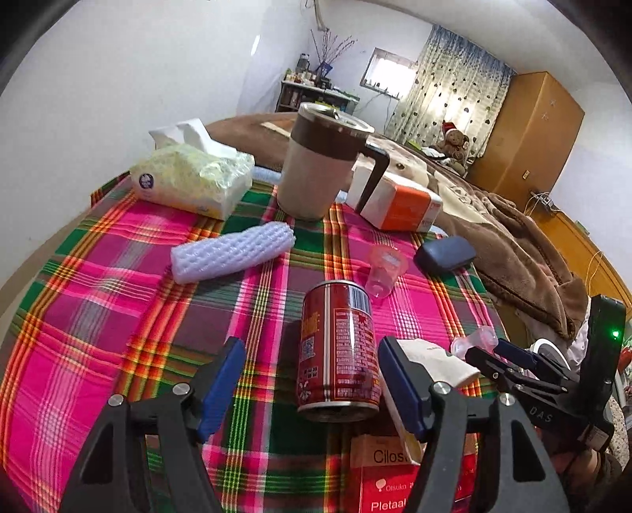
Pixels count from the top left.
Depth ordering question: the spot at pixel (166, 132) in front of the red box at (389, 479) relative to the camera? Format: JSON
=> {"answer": false}
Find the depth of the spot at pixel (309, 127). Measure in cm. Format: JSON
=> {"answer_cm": 21.6}
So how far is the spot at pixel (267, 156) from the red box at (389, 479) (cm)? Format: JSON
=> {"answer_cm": 59.6}
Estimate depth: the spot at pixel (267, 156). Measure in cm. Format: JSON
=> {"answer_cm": 51.3}
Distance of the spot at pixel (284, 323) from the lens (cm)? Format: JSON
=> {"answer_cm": 18.5}
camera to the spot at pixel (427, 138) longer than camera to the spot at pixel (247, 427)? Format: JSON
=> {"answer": true}
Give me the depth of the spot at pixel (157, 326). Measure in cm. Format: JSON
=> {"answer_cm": 14.6}
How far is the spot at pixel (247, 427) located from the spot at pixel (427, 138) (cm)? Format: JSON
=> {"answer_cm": 277.7}
